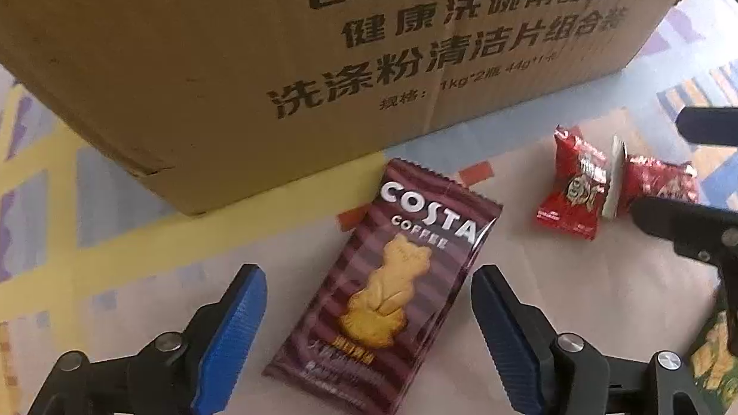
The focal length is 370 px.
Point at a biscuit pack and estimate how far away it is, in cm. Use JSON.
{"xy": [357, 347], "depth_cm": 10.8}
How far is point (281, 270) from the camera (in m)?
0.13
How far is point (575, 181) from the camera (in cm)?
12.1
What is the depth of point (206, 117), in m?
0.09
